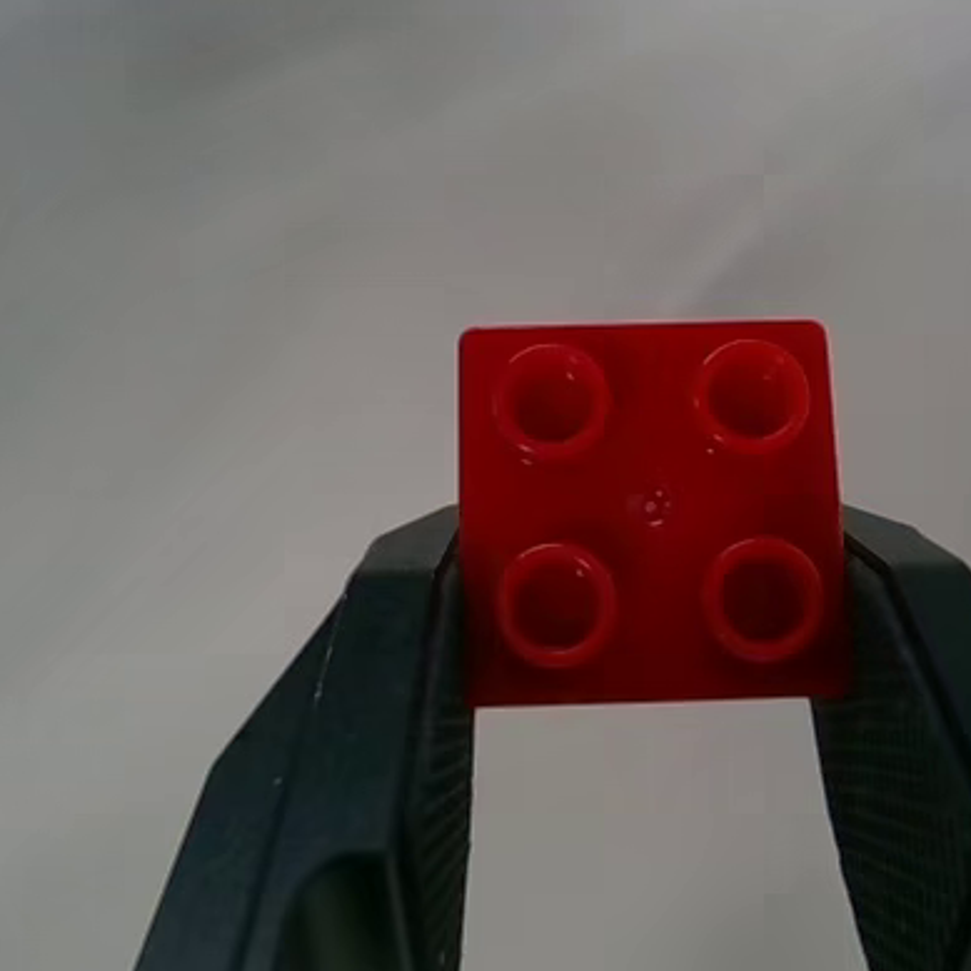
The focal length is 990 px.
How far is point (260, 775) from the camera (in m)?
0.062
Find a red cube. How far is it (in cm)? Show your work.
Location: (650, 522)
Edge pixels: (459, 518), (838, 505)
Apparent size = sqrt((838 - 459)**2 + (518 - 505)**2) = 379 px
Real size ~ 3.2 cm
Distance = focal length * real size / apparent size = 990 * 3.2 / 379 = 8.4 cm
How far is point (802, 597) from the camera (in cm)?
8.0
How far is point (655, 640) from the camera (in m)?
0.080
